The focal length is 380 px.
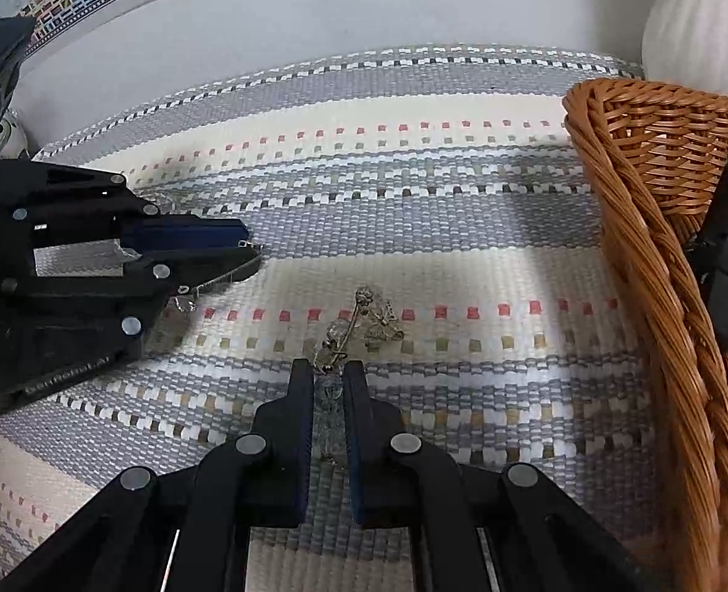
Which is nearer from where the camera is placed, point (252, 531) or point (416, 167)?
point (252, 531)

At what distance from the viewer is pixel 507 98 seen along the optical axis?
0.207 m

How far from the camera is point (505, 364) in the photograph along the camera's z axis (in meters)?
0.132

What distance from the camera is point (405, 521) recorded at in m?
0.070

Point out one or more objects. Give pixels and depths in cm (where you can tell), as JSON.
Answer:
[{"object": "clear-bead bracelet", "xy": [331, 407]}, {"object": "wicker basket", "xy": [632, 210], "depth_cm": 8.0}]

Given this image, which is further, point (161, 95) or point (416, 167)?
point (161, 95)

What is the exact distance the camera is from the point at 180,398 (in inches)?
5.63

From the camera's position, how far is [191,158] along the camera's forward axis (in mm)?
229

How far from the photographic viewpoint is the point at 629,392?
0.115 m

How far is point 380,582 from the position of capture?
0.099 m

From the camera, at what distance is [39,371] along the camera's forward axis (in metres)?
0.083

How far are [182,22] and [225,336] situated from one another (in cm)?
27.8

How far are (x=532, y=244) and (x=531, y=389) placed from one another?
6.5 cm

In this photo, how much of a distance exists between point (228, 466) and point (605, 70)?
32.9 cm

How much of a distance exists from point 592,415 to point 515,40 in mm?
269

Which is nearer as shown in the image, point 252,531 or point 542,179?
point 252,531

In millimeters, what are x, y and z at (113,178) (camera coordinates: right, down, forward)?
(-117, -54, 143)

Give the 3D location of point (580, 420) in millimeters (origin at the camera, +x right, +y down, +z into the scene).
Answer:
(78, 45, 115)
